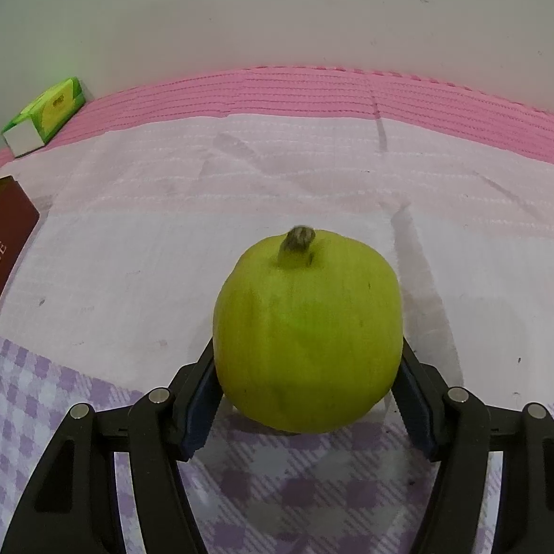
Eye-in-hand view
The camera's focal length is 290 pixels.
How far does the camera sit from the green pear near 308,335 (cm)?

about 7.2cm

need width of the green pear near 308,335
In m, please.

about 0.057m

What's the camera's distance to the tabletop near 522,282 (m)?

about 0.141m

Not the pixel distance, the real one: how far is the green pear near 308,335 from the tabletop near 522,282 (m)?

about 0.148m

